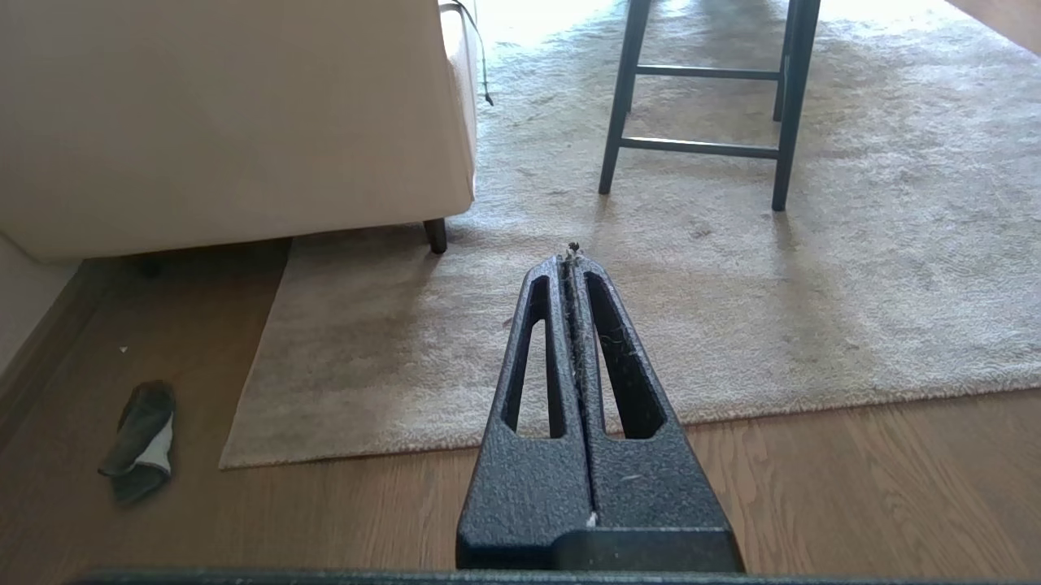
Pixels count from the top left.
Edge to edge, how wide is the cloth at (141, 439)? Roughly is fine. Reply in plain English.
=> The cloth at (141, 439) has a width of 98 millimeters.
Give me the depth of the cloth at (141, 439). Roughly is fine. Reply in plain English.
=> The depth at the cloth at (141, 439) is 846 millimeters.
Actual length of the cloth at (141, 439), please. Roughly is fine. Reply in plain English.
=> Based on the photo, the length of the cloth at (141, 439) is estimated at 208 millimeters.
Guess how far the rug at (731, 325) is from the lens. Roughly is fine. Reply in plain English.
=> The photo places the rug at (731, 325) at a depth of 921 millimeters.
